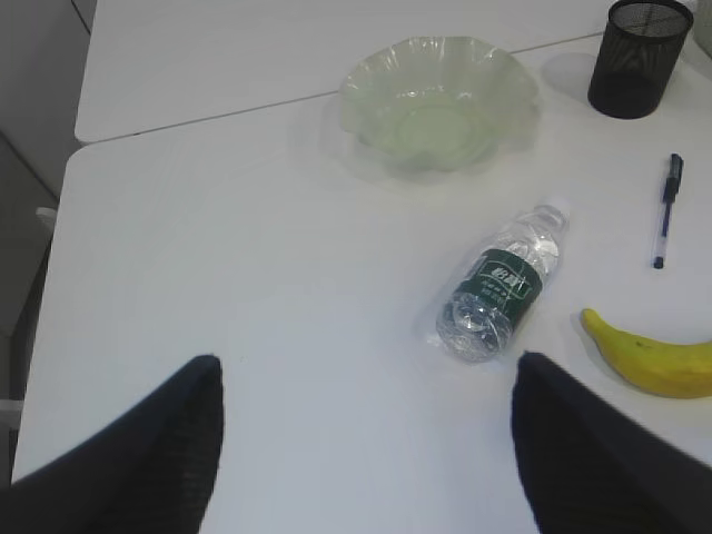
**Question:** Where does the bottle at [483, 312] lie, in cm, relative to the point between the gripper's closed fingertips? Use camera axes x right, y down, z forward.
**Answer:** (10.0, 1.6, 32.2)

**Question:** Give me the position of the banana, taking the gripper's closed fingertip point as the reference, in cm along the camera axes (x right, y down, z forward).
**Answer:** (23.3, 5.7, 30.1)

